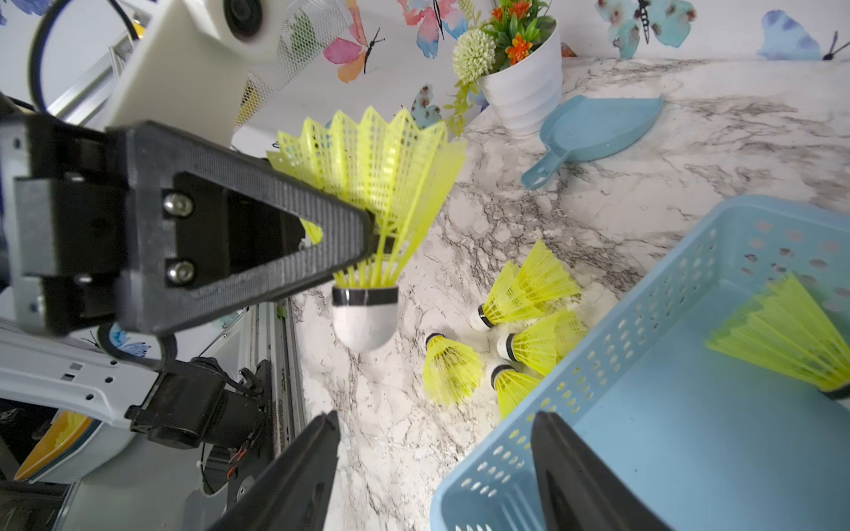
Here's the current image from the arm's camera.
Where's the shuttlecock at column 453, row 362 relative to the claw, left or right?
right

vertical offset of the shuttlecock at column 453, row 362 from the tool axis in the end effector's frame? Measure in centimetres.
down by 12.8 centimetres

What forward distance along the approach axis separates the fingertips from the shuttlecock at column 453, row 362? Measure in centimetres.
16.4 centimetres

